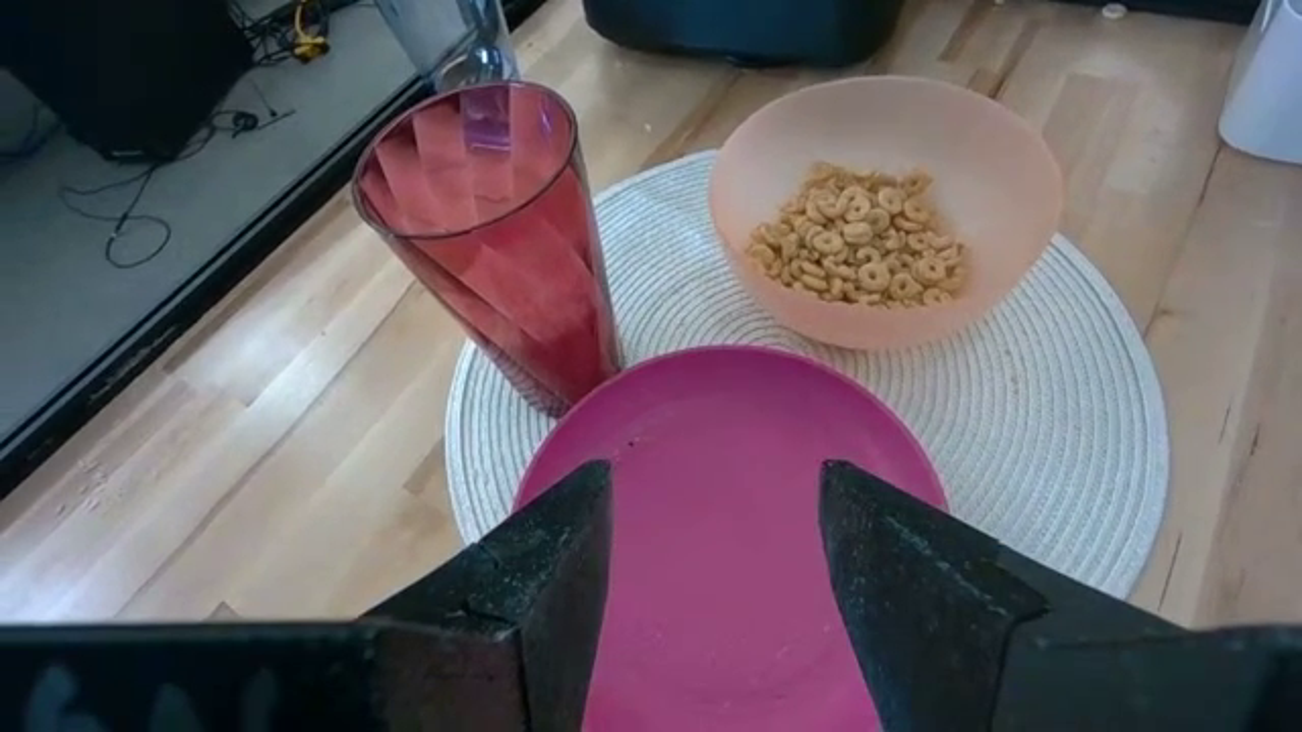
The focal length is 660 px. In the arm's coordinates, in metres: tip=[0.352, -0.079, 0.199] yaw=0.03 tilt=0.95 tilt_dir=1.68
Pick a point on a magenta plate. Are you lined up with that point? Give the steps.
Magenta plate: pixel (753, 509)
Going straight down, the gripper lands at: (735, 685)
Gap right in the image ≈ 0.013 m
Gap up in the image ≈ 0.077 m
Image right, in the arm's axes = (cos(yaw), sin(yaw)) = (cos(0.03), sin(0.03)) = (1.000, 0.030)
Image up, in the arm's axes = (-sin(yaw), cos(yaw)) = (-0.030, 1.000)
Move = gap right * image right + gap up * image up = 0.013 * (1.000, 0.030) + 0.077 * (-0.030, 1.000) = (0.011, 0.077) m
Target = tip + move = (0.352, -0.079) + (0.011, 0.077) = (0.363, -0.002) m
Length of the move = sqrt(0.011^2 + 0.077^2) = 0.078 m
Lined up (within 0.02 m)? 0.078 >= 0.02, so no
